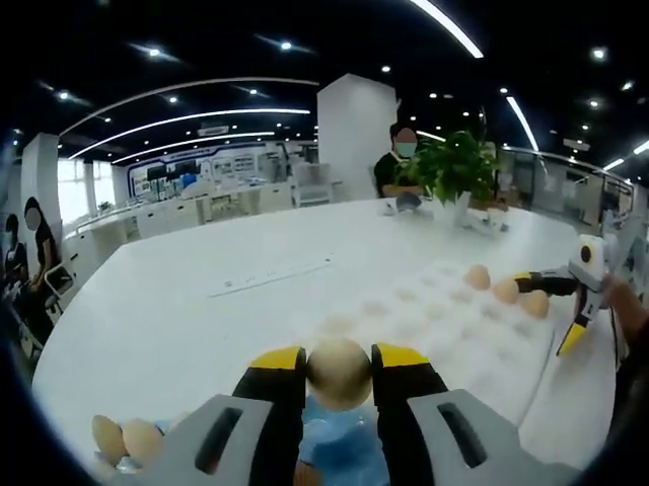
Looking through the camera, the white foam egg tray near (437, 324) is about 200 mm away.
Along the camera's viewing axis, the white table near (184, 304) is 283 mm out.
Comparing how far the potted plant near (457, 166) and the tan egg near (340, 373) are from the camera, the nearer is the tan egg.
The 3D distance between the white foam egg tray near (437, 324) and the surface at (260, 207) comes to 2566 mm.
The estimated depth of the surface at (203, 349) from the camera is 201 mm.
